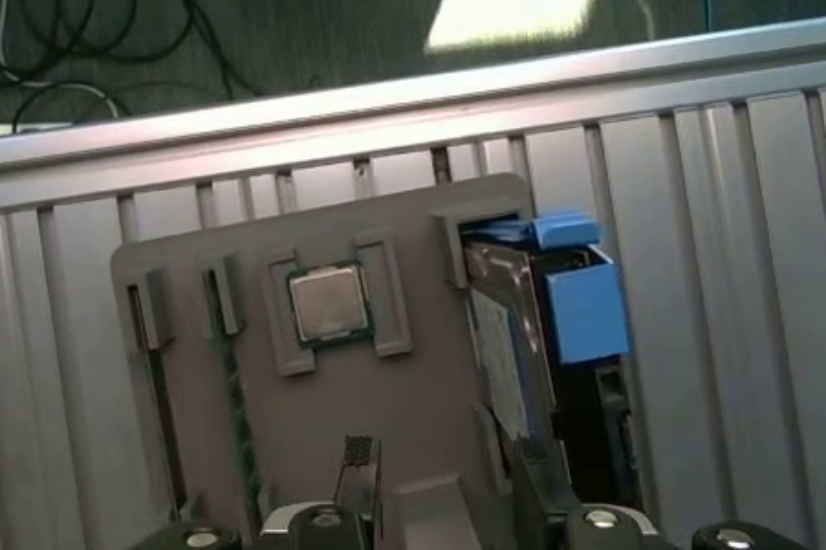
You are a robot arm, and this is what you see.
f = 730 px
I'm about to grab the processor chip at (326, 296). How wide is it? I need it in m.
0.035 meters
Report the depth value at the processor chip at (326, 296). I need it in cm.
34.5 centimeters
